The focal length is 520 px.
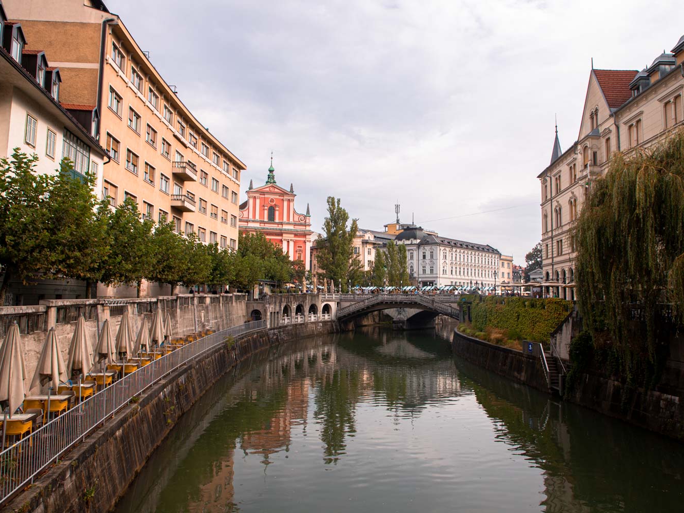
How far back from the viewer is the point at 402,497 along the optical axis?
14.3 meters

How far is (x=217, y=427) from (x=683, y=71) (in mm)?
29434

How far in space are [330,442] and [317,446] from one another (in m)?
0.61

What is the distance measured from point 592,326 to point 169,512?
17198 millimetres

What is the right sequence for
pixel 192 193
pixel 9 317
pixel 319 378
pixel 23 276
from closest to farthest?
pixel 9 317 → pixel 23 276 → pixel 319 378 → pixel 192 193

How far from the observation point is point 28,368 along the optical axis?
14.3 metres

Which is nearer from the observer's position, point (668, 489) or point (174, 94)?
point (668, 489)

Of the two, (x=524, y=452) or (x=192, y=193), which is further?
(x=192, y=193)

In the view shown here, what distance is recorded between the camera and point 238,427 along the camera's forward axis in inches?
859

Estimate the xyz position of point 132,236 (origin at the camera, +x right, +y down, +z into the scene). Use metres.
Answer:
(-9.14, -0.86, 23.01)

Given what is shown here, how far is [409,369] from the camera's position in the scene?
1595 inches

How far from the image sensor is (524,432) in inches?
836

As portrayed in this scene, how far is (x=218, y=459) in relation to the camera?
17.7m

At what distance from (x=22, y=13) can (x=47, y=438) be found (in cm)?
2990

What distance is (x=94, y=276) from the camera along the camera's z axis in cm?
1932

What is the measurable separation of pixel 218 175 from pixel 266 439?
1514 inches

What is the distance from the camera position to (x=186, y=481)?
15.7 m

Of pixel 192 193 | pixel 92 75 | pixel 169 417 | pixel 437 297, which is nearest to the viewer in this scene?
pixel 169 417

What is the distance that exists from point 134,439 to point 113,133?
21617mm

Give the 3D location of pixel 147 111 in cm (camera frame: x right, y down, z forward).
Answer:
(-1350, -1004, 3654)

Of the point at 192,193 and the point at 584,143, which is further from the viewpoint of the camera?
the point at 192,193

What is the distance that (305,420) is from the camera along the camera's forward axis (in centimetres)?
2331

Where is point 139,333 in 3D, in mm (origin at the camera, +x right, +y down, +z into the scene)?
(-7840, 2973, 20425)
